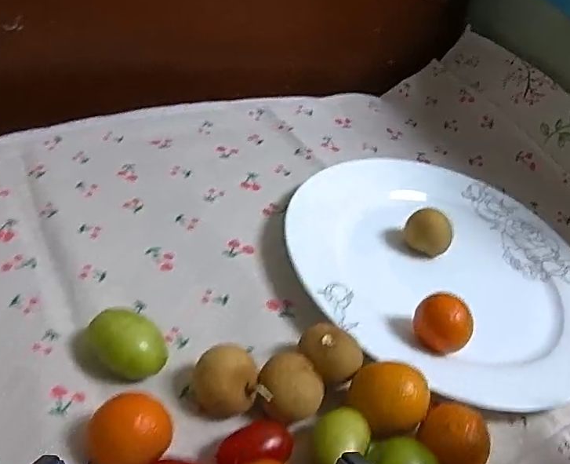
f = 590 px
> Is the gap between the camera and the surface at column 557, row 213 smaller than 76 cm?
yes
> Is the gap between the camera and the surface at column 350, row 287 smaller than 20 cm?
no
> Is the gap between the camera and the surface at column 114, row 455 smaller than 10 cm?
no
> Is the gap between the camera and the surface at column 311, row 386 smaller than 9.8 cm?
no
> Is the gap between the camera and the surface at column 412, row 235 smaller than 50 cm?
yes
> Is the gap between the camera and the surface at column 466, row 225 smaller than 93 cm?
yes
